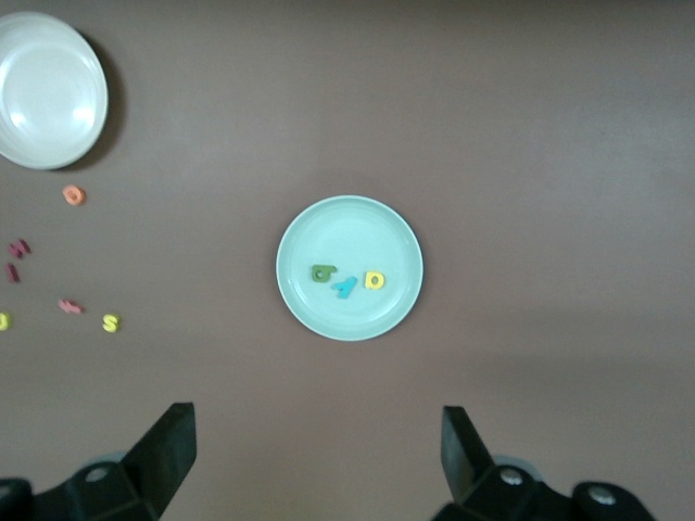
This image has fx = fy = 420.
Where along the depth axis is the blue plate at pixel (x=349, y=252), counting from the camera in centimetres? -> 58.7 centimeters
left or right to line up w/ the blue plate at pixel (x=349, y=252)? -> right
In the wrist camera's image, what's the vertical gap between the blue plate at pixel (x=349, y=252) and the gripper's pointing direction in centimetres? -> 2.4 centimeters up
